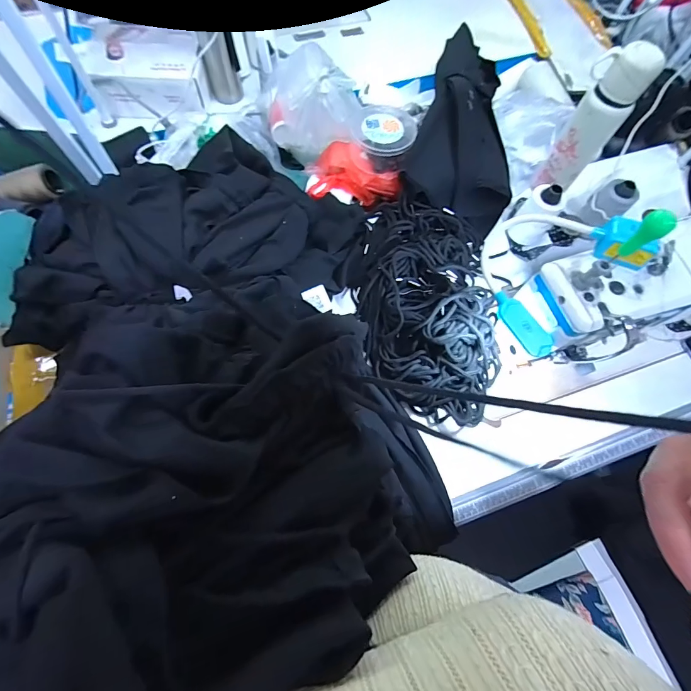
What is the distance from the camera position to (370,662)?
0.219 m

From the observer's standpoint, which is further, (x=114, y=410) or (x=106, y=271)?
(x=106, y=271)

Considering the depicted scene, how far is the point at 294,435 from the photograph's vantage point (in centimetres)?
25.6

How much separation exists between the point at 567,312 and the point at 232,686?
1.385ft

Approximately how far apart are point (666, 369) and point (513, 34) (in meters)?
0.840

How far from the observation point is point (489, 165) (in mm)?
620

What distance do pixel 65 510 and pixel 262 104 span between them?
31.15 inches

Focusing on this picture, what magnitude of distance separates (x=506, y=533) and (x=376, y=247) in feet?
1.791

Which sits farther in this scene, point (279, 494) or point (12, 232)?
point (12, 232)

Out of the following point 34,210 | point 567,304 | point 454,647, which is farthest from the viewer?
point 34,210

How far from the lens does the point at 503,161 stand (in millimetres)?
642

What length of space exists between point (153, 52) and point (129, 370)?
29.16 inches

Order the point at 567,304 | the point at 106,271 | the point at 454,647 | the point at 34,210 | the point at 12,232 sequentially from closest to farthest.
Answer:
the point at 454,647 → the point at 567,304 → the point at 106,271 → the point at 12,232 → the point at 34,210

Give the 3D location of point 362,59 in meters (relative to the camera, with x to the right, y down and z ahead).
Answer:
(0.042, -0.691, 0.868)

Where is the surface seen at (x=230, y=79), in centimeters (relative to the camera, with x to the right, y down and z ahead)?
(-23.5, -54.2, 73.2)

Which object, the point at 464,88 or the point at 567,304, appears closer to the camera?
the point at 567,304

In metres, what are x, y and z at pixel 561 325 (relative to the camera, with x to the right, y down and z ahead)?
(0.242, -0.022, 0.402)

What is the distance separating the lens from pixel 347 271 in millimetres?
607

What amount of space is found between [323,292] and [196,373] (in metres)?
0.302

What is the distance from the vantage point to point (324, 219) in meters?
0.632

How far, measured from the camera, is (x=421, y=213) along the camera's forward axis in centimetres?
65.0

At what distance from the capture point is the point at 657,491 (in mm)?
156

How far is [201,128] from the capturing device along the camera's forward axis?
2.101 feet
